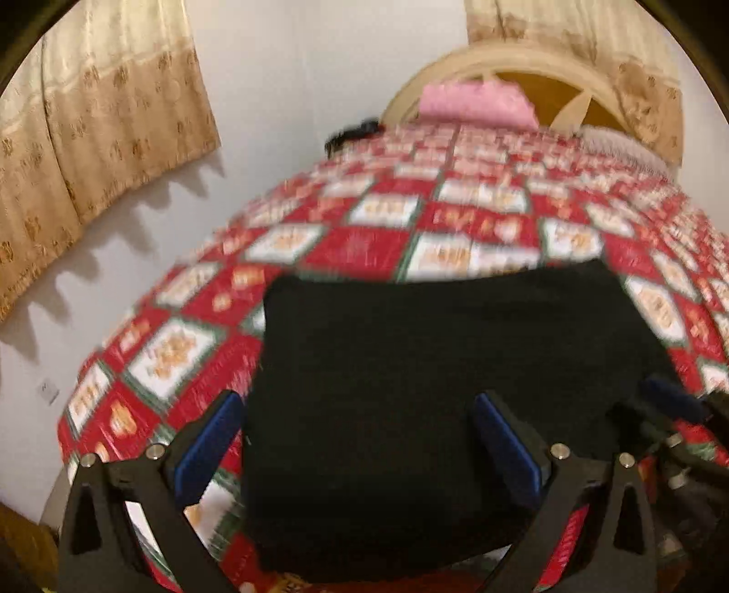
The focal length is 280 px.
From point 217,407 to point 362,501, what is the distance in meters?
0.068

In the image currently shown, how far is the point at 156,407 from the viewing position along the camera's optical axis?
17.0 centimetres

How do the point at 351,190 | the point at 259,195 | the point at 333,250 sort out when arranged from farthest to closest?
the point at 259,195 → the point at 351,190 → the point at 333,250

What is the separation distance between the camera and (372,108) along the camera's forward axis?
1433mm

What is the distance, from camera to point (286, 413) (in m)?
0.126

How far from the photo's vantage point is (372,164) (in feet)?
1.842

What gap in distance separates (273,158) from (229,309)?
1.495m

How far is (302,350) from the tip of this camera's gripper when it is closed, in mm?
38

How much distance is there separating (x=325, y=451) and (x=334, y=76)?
2025mm

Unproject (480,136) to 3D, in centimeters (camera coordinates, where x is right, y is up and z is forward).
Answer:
(45.3, 64.6, 80.5)

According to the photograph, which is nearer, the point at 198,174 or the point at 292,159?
the point at 198,174

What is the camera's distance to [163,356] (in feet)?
0.689

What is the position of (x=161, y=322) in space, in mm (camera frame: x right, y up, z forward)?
(-212, -11, 251)

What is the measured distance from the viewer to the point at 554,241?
0.256m

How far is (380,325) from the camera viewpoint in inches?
6.11

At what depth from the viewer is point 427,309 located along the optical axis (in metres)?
0.161

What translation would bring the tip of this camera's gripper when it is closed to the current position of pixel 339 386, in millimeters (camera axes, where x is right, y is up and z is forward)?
(-8, -1, 3)

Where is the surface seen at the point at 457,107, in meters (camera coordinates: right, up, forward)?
(0.452, 0.919, 0.948)

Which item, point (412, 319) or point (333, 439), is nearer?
point (333, 439)

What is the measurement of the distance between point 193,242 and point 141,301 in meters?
0.936

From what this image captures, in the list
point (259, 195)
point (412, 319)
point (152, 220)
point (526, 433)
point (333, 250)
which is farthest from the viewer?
point (259, 195)

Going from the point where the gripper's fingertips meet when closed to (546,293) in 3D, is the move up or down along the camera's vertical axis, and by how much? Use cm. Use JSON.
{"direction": "up", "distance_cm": 4.7}

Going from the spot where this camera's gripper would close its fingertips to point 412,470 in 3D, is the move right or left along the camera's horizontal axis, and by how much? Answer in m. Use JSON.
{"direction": "right", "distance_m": 0.023}

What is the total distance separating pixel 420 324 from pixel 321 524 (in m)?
0.113

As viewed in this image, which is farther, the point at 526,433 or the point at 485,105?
the point at 485,105

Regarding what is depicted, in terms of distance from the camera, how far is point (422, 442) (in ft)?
0.354

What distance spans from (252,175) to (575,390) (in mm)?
1562
